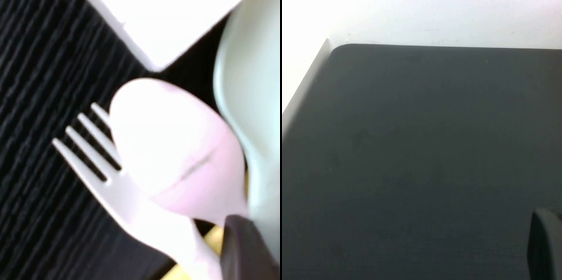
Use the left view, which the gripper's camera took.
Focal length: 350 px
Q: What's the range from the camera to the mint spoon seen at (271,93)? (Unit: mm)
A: 120 mm
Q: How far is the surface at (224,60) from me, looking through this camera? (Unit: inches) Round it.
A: 5 in
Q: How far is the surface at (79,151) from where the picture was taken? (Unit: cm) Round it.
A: 13 cm
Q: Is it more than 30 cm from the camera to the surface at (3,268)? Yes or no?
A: no
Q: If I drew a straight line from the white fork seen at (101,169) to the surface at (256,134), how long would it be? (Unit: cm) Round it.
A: 5 cm
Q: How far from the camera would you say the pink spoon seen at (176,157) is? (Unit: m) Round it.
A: 0.11 m
